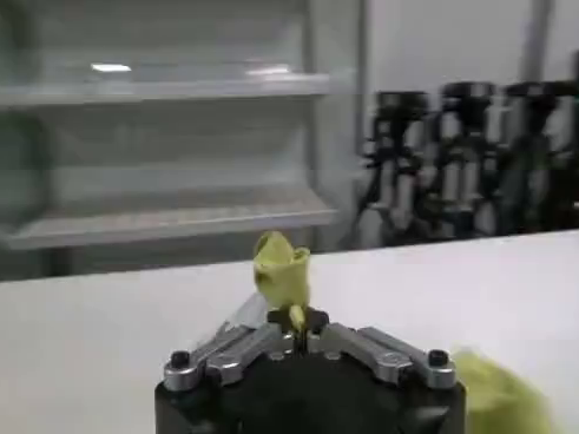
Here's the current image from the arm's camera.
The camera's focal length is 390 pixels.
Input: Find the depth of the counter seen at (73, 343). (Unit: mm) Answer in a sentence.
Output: The distance from the camera to the counter seen at (73, 343) is 432mm.
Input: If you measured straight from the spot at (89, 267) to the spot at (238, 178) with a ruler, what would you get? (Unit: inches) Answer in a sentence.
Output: Measured point to point, the spot at (89, 267) and the spot at (238, 178) are 24.7in apart.
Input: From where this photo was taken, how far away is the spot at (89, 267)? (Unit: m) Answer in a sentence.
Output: The distance from the camera to the spot at (89, 267) is 1.365m.
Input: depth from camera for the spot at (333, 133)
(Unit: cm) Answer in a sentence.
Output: The distance from the camera to the spot at (333, 133) is 117.0cm.
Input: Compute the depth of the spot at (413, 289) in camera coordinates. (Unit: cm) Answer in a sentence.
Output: In camera coordinates, the spot at (413, 289) has a depth of 54.7cm.
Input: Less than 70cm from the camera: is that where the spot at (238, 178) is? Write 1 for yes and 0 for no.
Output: 0
